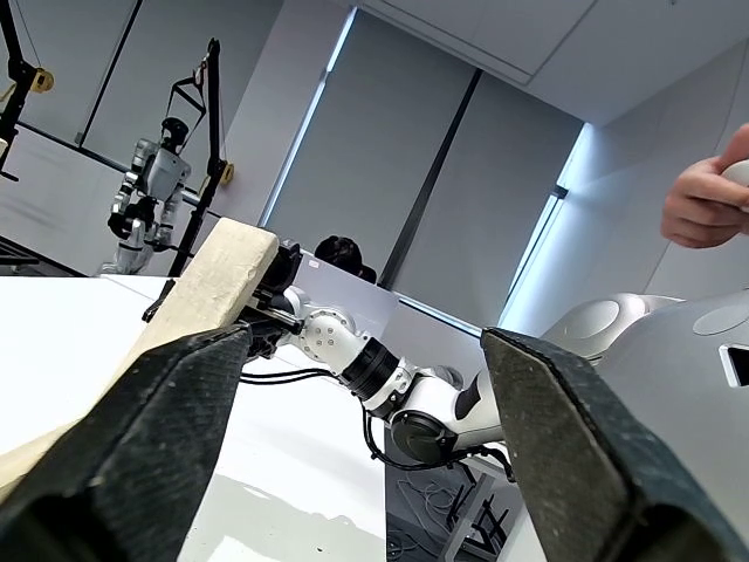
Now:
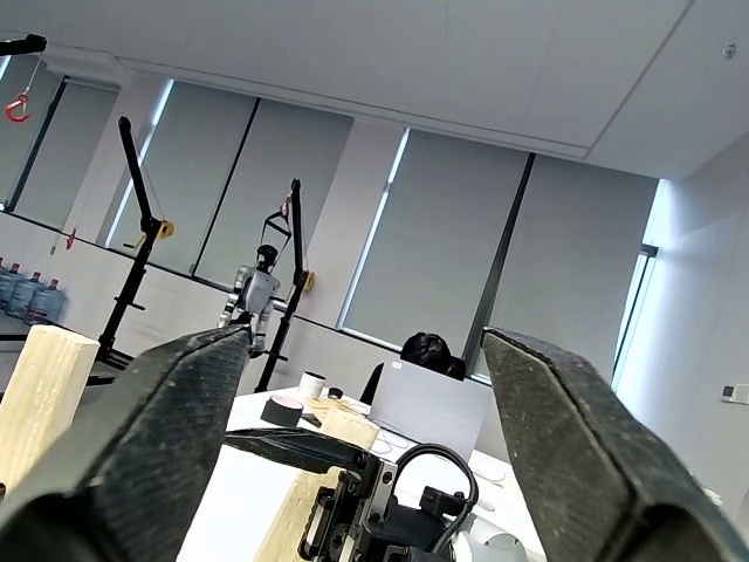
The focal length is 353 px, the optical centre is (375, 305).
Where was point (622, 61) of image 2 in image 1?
out of view
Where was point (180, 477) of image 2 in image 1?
on the gripper
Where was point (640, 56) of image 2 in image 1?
out of view
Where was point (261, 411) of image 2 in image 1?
[161, 291]
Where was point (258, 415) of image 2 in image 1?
[156, 293]
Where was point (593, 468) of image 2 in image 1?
on the gripper
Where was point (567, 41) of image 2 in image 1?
out of view
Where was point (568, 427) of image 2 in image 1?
on the gripper
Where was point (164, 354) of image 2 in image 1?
on the gripper
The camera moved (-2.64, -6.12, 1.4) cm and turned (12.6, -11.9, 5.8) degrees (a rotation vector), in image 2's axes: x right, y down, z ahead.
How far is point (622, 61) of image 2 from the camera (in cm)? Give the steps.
Match in image 1: out of view, so can't triangulate
Estimated depth ≈ 150.6 cm
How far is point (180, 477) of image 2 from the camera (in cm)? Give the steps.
Match in image 1: it moves with the camera, so can't triangulate
Estimated depth ≈ 6.6 cm
